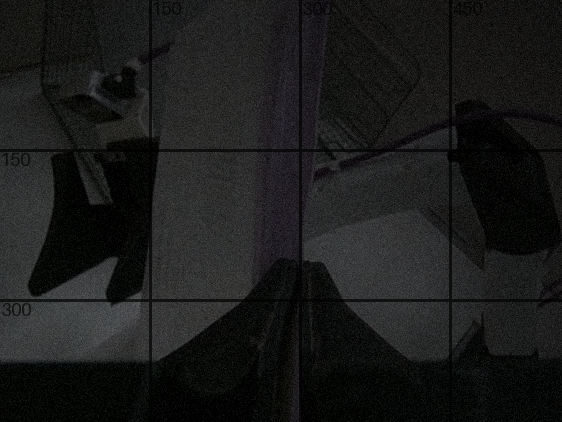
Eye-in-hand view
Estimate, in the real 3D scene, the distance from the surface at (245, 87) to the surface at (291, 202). 4.3 cm
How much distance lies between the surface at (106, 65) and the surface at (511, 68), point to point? 60.0 cm
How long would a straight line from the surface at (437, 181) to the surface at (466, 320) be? 45.0 cm
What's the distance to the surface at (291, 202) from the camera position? 15.9 cm
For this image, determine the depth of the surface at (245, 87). 17.4 cm
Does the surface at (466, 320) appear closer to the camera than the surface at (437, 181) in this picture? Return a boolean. false
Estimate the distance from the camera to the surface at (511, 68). 80.3 cm
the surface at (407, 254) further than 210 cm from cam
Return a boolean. false
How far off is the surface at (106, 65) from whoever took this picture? 74.0 cm
